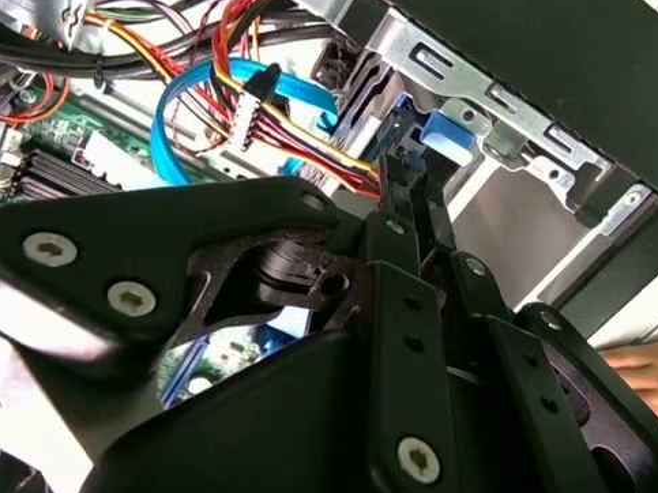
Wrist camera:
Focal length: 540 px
the blue bracket located at (446, 134) camera range = 6.2 inches
the spot at pixel (307, 206) or the spot at pixel (211, 428) in front = The spot at pixel (211, 428)
the spot at pixel (632, 320) z distance from camera = 15.8 inches
the spot at pixel (338, 135) distance from lens = 8.7 inches
depth to the spot at pixel (601, 131) = 5.7 inches
